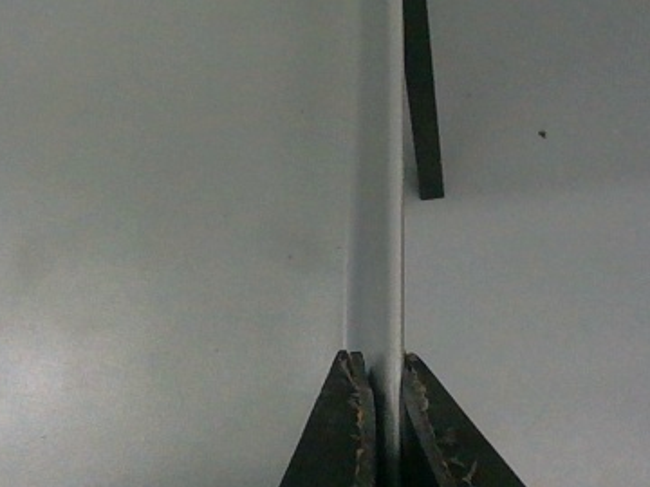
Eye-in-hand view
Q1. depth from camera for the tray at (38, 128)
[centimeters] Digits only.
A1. 13.4

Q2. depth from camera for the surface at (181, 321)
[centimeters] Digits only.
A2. 11.5

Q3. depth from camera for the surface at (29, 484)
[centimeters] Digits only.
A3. 10.9

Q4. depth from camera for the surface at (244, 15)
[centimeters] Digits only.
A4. 13.8

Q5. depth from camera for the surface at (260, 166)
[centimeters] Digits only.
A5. 12.4

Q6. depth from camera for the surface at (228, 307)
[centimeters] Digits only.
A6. 11.4

